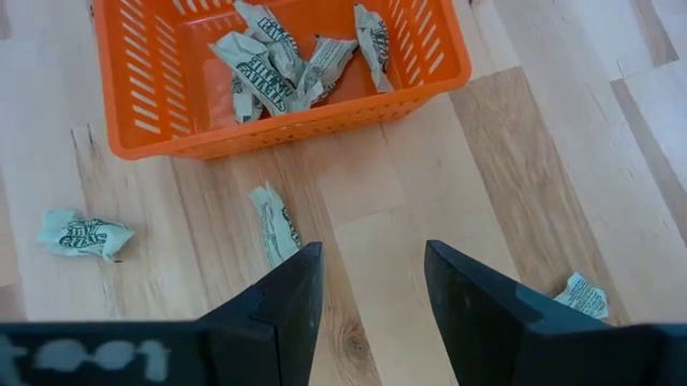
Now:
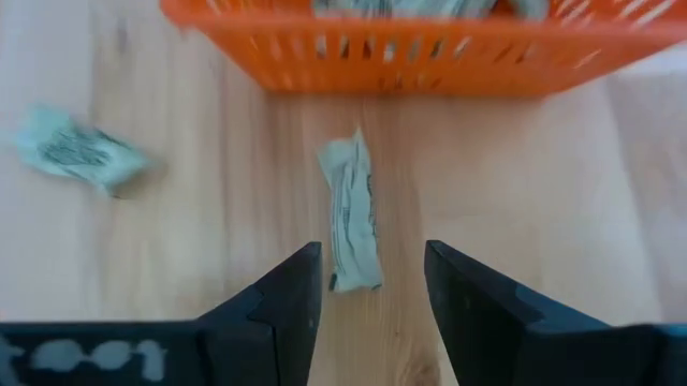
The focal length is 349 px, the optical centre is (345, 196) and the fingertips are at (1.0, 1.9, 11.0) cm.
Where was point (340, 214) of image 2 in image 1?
[269, 239]
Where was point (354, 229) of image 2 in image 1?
[282, 246]
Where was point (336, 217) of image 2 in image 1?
[267, 241]
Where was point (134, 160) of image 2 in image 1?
[124, 232]
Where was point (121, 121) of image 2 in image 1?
[108, 208]
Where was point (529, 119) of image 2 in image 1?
[397, 132]
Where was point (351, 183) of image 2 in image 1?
[271, 218]
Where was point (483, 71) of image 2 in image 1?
[352, 117]
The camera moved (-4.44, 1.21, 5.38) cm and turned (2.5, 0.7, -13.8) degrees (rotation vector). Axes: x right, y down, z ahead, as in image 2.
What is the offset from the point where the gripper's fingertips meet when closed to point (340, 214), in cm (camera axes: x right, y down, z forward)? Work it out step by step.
Match in image 1: (269, 239)
Lens distortion: small
Without the rotation = (269, 239) rotated by (-2.5, -0.7, 13.8) degrees = (254, 234)
Shift in x = 254 − 340 = -86 px
Pixels from centre = 254 − 345 = -91 px
Depth = (focal length × move right − pixels from centre × move ahead) ÷ shift = (349 × (-4.44) − (-91) × 5.38) ÷ (-86) = (-1549.56 − (-489.58)) ÷ (-86) = -1059.98 ÷ (-86) = 12.3 cm
Right of the camera = (x − centre x) × depth ÷ focal length = (340 − 345) × 12.3 ÷ 349 = -0.2 cm
Down from the camera = (y − centre y) × depth ÷ focal length = (214 − 196) × 12.3 ÷ 349 = 0.6 cm
Offset = (right, down, depth) − fingertips = (-0.2, 0.6, 12.3) − (1.0, 1.9, 11.0) = (-1.2, -1.3, 1.3) cm
Between the fingers? no
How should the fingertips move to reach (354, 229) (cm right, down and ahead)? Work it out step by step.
Match in image 1: (282, 246)
Lens distortion: small
Without the rotation = (282, 246) rotated by (-2.5, -0.7, 13.8) degrees = (265, 244)
Shift in x = 265 − 354 = -89 px
Pixels from centre = 265 − 345 = -80 px
Depth = (focal length × move right − pixels from centre × move ahead) ÷ shift = (349 × (-4.44) − (-80) × 5.38) ÷ (-89) = (-1549.56 − (-430.4)) ÷ (-89) = -1119.16 ÷ (-89) = 12.6 cm
Right of the camera = (x − centre x) × depth ÷ focal length = (354 − 345) × 12.6 ÷ 349 = 0.3 cm
Down from the camera = (y − centre y) × depth ÷ focal length = (229 − 196) × 12.6 ÷ 349 = 1.2 cm
Offset = (right, down, depth) − fingertips = (0.3, 1.2, 12.6) − (1.0, 1.9, 11.0) = (-0.7, -0.7, 1.6) cm
Between the fingers? no
